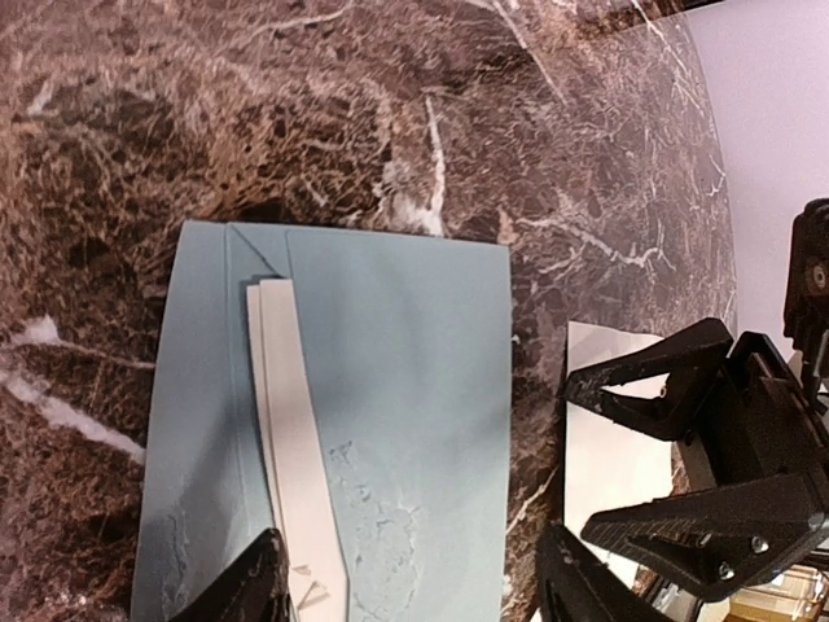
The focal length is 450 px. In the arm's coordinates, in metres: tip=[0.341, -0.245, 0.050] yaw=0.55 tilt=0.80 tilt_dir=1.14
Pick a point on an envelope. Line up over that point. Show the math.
Envelope: at (404, 316)
Spot straight below the gripper: (325, 496)
Error right in the picture ≈ 0.030 m
Error up in the picture ≈ 0.053 m
Picture right, in the arm's axes = (cos(yaw), sin(yaw)) = (cos(0.55), sin(0.55)) = (0.853, 0.523)
Picture up, in the arm's axes = (-sin(yaw), cos(yaw)) = (-0.523, 0.853)
Move = error right × picture right + error up × picture up = 0.030 × (0.853, 0.523) + 0.053 × (-0.523, 0.853) = (-0.002, 0.061) m
New position = tip + move = (0.341, -0.245) + (-0.002, 0.061) = (0.339, -0.184) m
Distance to move = √((-0.002)² + 0.061²) = 0.061 m
Lined up already (within 0.02 m)? 0.061 ≥ 0.02, so no
